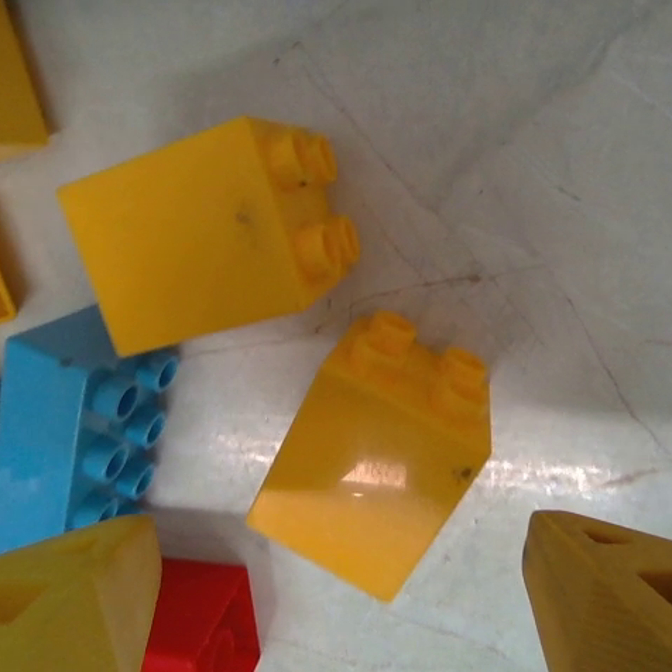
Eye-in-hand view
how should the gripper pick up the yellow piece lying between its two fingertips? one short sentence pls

Line the fingers up with two opposite sides of its body and close firmly, keeping off the studs.

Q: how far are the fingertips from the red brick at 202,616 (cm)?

~6.3 cm.

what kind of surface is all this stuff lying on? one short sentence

It's a smooth, slightly shiny pale grey surface with scuffs and dark marks.

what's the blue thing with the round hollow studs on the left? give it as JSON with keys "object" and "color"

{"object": "toy building brick", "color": "blue"}

